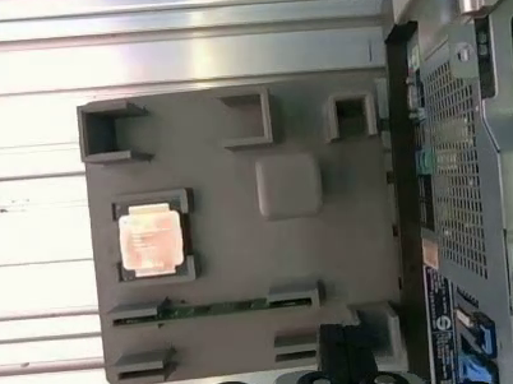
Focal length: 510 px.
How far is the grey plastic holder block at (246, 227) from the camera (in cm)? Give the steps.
True size ≈ 21.7 cm
Edge pixels: (93, 245), (391, 212)
Apparent size = sqrt((391 - 93)^2 + (245 - 212)^2) = 300 px
Distance from the camera = focal length * true size / apparent size = 510 * 21.7 / 300 = 36.9 cm
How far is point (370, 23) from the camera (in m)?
0.38
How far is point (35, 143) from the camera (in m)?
0.37
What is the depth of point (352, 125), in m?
0.36
